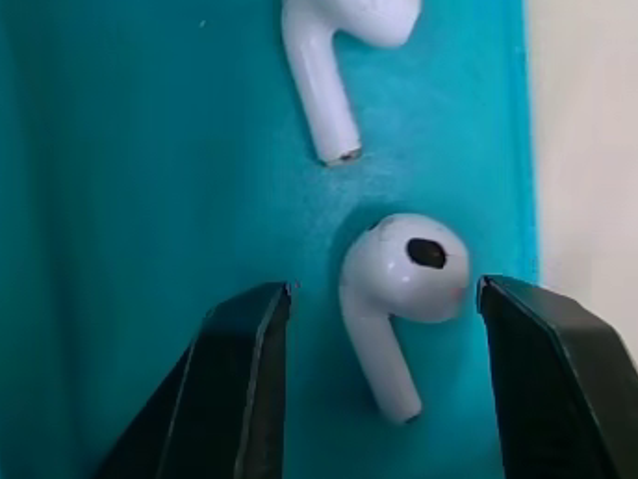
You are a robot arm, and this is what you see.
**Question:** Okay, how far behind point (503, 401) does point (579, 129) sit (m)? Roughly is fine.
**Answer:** roughly 0.04 meters

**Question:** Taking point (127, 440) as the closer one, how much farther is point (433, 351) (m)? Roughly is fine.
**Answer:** roughly 0.04 meters

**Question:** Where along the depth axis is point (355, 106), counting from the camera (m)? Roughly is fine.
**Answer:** roughly 0.11 meters

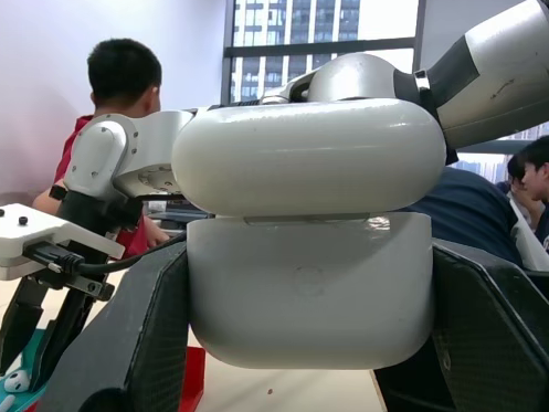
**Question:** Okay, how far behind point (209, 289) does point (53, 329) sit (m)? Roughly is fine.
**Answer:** roughly 0.21 meters

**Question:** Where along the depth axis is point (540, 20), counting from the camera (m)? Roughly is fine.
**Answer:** roughly 0.25 meters

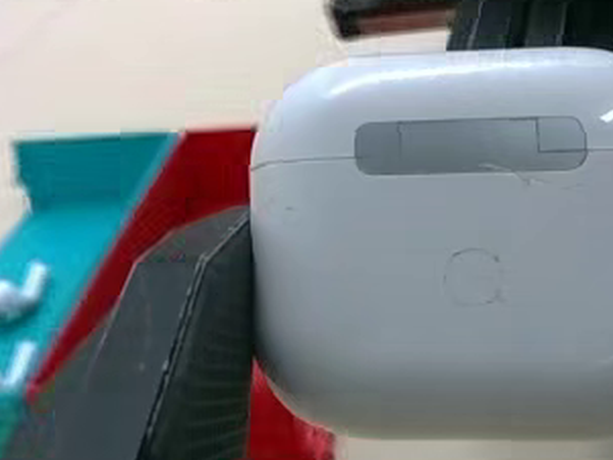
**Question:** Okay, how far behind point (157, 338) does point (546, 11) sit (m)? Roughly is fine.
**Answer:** roughly 0.07 meters

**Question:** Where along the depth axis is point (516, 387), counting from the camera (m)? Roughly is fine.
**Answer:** roughly 0.09 meters

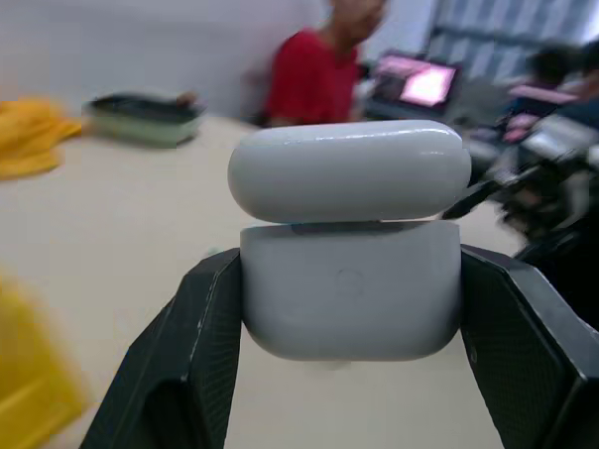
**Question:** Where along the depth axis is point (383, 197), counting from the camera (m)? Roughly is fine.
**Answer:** roughly 0.08 meters

